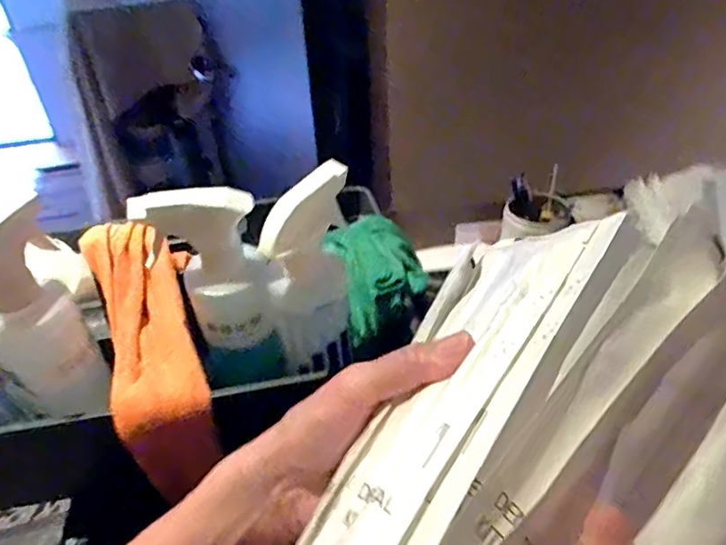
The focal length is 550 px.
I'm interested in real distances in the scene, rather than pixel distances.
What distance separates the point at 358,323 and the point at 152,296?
0.573 feet

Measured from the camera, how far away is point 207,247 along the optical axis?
40.3 centimetres

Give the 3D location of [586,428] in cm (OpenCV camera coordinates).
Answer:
(9.2, 6.4, 22.4)

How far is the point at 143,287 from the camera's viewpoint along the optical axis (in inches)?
17.24

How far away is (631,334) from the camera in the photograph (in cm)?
24.0

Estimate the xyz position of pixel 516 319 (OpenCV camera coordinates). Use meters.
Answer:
(0.073, 0.022, 0.261)

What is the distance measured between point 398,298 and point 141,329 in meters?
0.213

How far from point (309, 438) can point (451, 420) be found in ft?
0.303

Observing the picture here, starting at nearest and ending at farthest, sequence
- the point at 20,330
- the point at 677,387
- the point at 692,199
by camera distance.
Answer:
1. the point at 677,387
2. the point at 20,330
3. the point at 692,199

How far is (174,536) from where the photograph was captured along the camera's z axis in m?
0.316

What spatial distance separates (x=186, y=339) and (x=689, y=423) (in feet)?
1.111

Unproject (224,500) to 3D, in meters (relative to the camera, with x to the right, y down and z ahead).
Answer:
(-0.078, 0.129, 0.312)

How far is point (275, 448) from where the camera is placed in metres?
0.302

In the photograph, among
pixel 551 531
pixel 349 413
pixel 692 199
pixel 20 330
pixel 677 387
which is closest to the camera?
pixel 551 531

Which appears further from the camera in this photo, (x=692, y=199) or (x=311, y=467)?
(x=692, y=199)

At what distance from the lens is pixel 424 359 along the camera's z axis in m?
0.278

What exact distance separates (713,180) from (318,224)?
0.615 meters

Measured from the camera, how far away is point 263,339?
0.430m

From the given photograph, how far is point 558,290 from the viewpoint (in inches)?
10.26

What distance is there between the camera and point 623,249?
0.269 meters

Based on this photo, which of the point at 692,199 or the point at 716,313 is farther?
the point at 692,199

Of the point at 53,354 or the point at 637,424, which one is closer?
the point at 637,424

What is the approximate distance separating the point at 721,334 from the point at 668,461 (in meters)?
0.065
